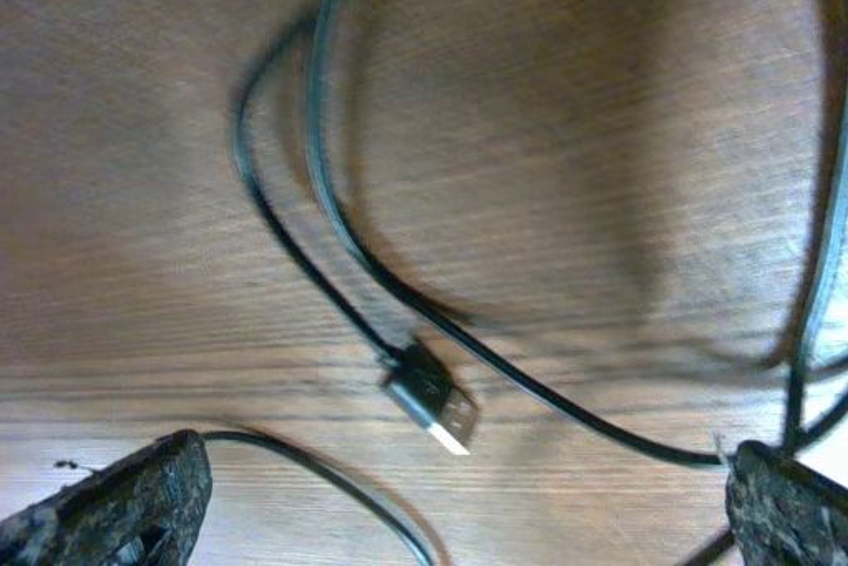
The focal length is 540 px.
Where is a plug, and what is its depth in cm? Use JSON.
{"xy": [420, 385], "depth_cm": 13.4}
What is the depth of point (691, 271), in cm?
10.9
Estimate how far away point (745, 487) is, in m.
0.089
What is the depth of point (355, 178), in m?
0.119
